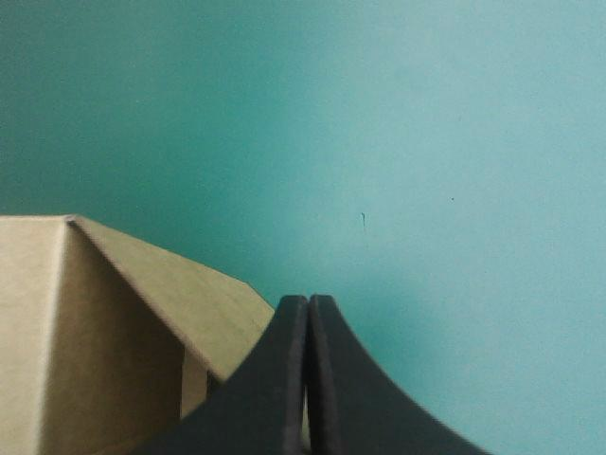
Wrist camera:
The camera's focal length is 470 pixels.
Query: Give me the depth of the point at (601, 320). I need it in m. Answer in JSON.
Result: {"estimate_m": 0.268}
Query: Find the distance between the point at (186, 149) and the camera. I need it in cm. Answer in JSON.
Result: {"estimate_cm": 32.9}
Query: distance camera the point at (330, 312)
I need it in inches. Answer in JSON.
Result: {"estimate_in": 4.2}
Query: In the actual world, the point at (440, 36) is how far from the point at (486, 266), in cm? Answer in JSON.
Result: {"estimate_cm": 15.3}
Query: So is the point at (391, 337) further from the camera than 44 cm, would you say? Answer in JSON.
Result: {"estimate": false}
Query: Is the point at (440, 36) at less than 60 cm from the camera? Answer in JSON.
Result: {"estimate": true}
